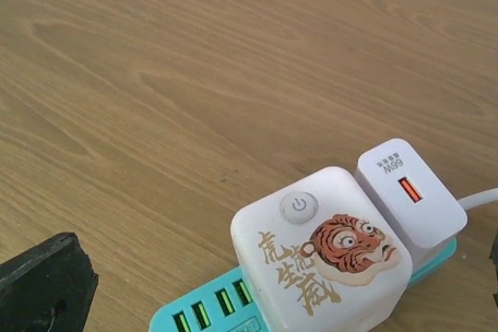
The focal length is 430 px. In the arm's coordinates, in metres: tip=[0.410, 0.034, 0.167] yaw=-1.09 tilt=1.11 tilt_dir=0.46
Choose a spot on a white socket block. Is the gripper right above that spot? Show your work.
White socket block: pixel (325, 265)
Spot straight below the gripper: (284, 315)
Error right in the image ≈ 0.015 m
Error up in the image ≈ 0.017 m
Image right, in the arm's axes = (cos(yaw), sin(yaw)) = (cos(-1.09), sin(-1.09)) = (0.462, -0.887)
Image up, in the arm's axes = (-sin(yaw), cos(yaw)) = (0.887, 0.462)
Move = error right * image right + error up * image up = 0.015 * (0.462, -0.887) + 0.017 * (0.887, 0.462) = (0.022, -0.005) m
Target = tip + move = (0.410, 0.034) + (0.022, -0.005) = (0.432, 0.029) m
Distance to move = sqrt(0.022^2 + (-0.005)^2) = 0.023 m
Lined up (within 0.02 m)? 0.023 >= 0.02, so no
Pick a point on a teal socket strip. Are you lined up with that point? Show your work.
Teal socket strip: pixel (212, 328)
Spot straight below the gripper: (284, 315)
Error right in the image ≈ -0.032 m
Error up in the image ≈ 0.005 m, after correcting for the viewing angle (in raw pixels, the point is below the landing spot)
Image right, in the arm's axes = (cos(yaw), sin(yaw)) = (cos(-1.09), sin(-1.09)) = (0.462, -0.887)
Image up, in the arm's axes = (-sin(yaw), cos(yaw)) = (0.887, 0.462)
Move = error right * image right + error up * image up = -0.032 * (0.462, -0.887) + 0.005 * (0.887, 0.462) = (-0.010, 0.031) m
Target = tip + move = (0.410, 0.034) + (-0.010, 0.031) = (0.400, 0.065) m
Distance to move = sqrt((-0.010)^2 + 0.031^2) = 0.033 m
Lined up (within 0.02 m)? 0.033 >= 0.02, so no
